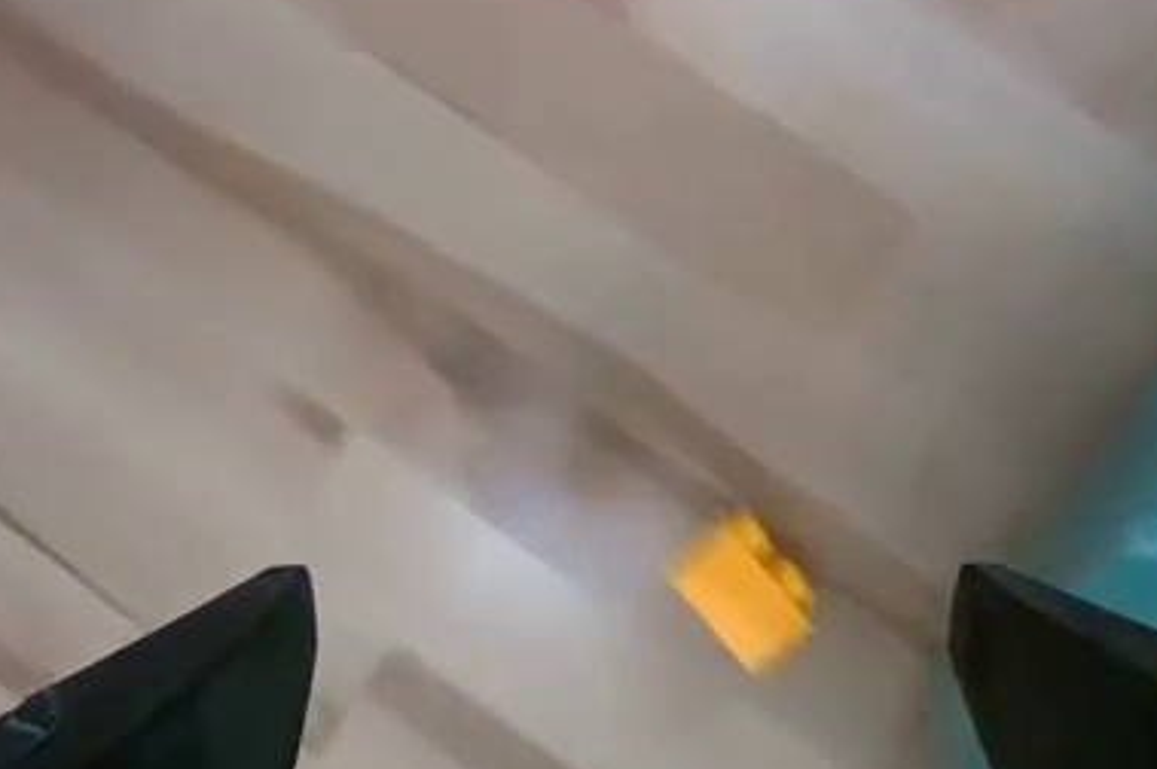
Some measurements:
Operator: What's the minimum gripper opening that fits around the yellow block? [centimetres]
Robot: 3.4
